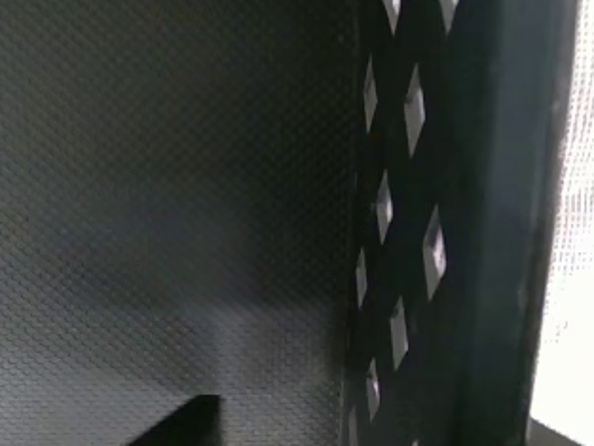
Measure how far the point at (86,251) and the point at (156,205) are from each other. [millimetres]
13 mm
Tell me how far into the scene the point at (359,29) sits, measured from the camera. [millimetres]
103 mm
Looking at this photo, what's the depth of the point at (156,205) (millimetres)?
110 mm
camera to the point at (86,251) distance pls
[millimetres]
111 mm
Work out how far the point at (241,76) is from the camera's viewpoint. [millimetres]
106 mm
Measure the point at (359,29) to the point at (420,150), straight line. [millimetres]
37 mm
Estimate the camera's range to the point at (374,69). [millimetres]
93 mm
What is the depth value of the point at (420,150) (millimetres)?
72 mm
